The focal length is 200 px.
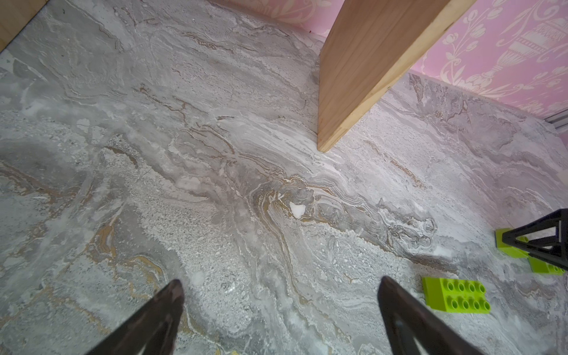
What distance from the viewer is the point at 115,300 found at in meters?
0.172

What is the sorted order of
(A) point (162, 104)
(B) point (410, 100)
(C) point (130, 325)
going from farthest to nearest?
(B) point (410, 100), (A) point (162, 104), (C) point (130, 325)

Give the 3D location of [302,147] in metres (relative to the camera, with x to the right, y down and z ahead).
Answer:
(0.029, -0.036, 0.284)

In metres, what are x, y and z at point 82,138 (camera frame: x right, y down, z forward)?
(-0.210, -0.035, 0.209)

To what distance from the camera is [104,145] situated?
0.212m

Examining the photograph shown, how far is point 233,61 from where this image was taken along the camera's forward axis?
304 millimetres

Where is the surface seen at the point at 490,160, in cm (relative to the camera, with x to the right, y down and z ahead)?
(42.5, -2.7, 40.4)

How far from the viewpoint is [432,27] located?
0.136m

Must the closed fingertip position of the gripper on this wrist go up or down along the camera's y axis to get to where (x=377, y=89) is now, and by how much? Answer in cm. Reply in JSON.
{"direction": "up", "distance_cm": 12.4}

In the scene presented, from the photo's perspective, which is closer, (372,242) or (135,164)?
(135,164)

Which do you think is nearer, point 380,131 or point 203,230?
point 203,230

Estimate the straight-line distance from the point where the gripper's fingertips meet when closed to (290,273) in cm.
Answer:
13.6

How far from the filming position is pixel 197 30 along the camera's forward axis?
30.6cm

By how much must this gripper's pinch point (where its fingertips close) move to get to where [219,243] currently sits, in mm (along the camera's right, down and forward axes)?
(-66, 18, 115)

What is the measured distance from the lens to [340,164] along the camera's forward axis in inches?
11.50

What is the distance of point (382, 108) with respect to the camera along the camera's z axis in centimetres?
36.4

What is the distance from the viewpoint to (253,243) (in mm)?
220

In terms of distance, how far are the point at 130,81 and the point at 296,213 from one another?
25.6 cm

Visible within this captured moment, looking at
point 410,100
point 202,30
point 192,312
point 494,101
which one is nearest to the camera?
point 192,312

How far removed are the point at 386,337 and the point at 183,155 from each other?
0.994 ft

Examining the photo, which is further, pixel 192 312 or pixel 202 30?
pixel 202 30

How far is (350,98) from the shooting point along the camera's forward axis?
0.223m

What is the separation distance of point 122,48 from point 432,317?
380 millimetres

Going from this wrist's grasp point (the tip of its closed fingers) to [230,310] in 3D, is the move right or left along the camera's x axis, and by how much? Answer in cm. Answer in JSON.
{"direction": "left", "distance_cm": 5.0}

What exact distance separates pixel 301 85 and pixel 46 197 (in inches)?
12.90

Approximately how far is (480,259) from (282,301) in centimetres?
31.7

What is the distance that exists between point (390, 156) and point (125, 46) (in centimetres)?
41.1
